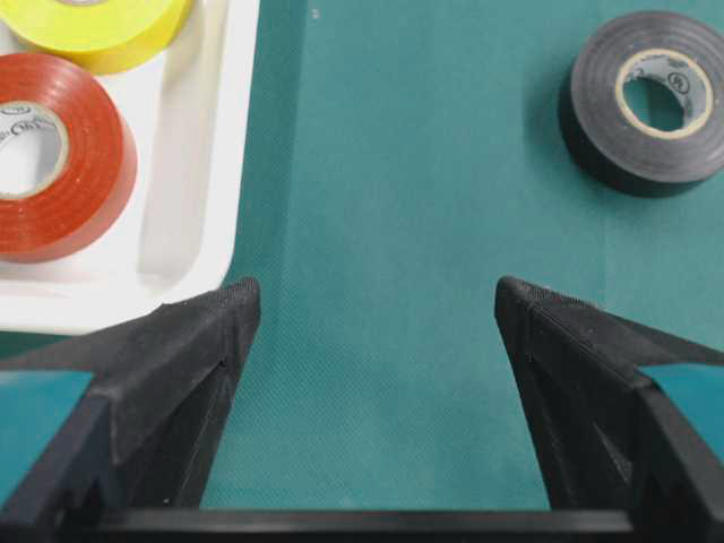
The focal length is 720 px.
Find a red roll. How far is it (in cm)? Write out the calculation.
Location: (51, 223)
Edges: (68, 61), (68, 253)
Apparent size = 253 - 61 = 192 px
Real size ≈ 7.0 cm
Depth = focal length · real size / apparent size = 720 · 7.0 / 192 = 26.2 cm
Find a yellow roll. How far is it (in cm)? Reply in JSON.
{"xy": [109, 36], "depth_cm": 26.4}
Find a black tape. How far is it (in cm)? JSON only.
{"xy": [639, 163], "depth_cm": 26.2}
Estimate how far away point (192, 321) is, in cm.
12.6
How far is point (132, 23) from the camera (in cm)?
26.6
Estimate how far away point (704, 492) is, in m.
0.080
